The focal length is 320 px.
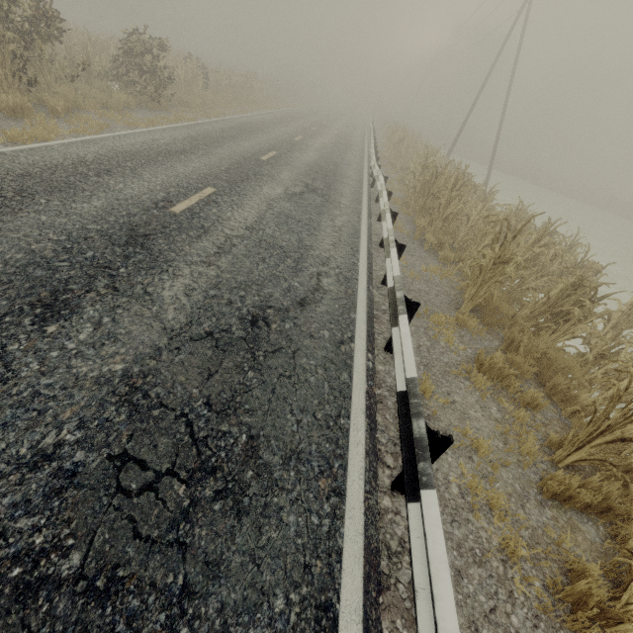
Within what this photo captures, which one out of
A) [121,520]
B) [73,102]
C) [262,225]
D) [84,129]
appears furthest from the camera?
[73,102]

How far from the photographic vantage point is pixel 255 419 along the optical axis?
2938 millimetres

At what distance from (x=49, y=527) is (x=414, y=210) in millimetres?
12266

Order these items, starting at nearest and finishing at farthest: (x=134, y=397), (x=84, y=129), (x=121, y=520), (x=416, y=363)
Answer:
1. (x=121, y=520)
2. (x=134, y=397)
3. (x=416, y=363)
4. (x=84, y=129)

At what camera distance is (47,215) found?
453 cm

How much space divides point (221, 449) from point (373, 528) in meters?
1.41

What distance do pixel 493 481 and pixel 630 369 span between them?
5.99ft

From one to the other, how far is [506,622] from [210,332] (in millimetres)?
3630

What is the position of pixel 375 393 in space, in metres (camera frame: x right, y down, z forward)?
(0.72, 0.93, 3.86)

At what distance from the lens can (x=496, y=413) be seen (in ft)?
13.9

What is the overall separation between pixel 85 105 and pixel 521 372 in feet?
48.3

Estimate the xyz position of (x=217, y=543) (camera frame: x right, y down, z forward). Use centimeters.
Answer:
(-67, 153, 213)

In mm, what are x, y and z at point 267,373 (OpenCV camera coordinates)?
(-528, 613, 3414)

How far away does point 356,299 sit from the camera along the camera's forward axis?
5277 mm

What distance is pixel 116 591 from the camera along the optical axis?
71.3 inches

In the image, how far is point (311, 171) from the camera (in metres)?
11.1

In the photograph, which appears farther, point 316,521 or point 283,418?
point 283,418

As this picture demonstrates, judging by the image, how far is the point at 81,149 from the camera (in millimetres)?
7016

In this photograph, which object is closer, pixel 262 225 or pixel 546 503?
pixel 546 503

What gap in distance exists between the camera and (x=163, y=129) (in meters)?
10.5

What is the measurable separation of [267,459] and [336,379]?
4.24 feet

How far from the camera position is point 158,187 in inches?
250
